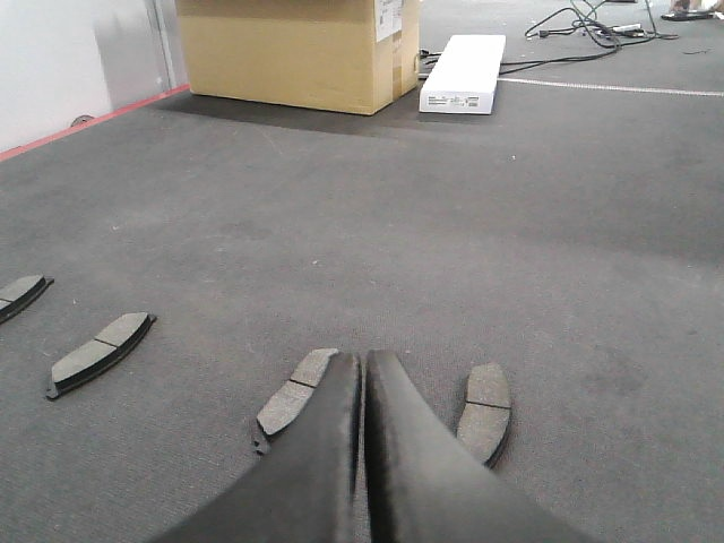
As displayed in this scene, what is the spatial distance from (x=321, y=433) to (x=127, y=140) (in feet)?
3.374

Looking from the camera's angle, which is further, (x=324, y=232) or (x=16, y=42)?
(x=16, y=42)

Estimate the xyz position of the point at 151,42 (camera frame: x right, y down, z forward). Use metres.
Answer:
(-0.475, -0.481, 1.278)

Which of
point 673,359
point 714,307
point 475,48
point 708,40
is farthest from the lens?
point 708,40

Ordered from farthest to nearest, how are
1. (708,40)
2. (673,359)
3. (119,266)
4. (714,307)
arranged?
(708,40), (119,266), (714,307), (673,359)

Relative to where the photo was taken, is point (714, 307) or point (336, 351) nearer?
point (336, 351)

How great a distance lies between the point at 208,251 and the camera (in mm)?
653

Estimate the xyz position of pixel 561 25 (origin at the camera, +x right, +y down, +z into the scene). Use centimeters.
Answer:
(66.4, -75.6, 185.6)

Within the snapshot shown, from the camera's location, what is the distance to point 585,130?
3.199 ft

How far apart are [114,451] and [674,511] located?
0.381 meters

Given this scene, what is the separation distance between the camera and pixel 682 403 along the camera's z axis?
16.85 inches

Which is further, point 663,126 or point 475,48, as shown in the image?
point 475,48

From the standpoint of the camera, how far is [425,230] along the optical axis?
0.682m

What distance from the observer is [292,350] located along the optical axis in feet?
1.634

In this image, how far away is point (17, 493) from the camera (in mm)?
384

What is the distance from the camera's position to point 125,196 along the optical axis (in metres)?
0.797

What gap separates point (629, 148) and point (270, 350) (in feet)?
2.268

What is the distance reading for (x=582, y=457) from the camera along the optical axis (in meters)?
0.389

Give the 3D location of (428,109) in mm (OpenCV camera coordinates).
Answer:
(132, -283, 1092)

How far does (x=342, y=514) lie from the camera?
70 mm

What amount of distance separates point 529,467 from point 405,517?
0.352 meters

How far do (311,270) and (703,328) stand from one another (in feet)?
1.241

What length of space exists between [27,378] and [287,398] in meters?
0.234
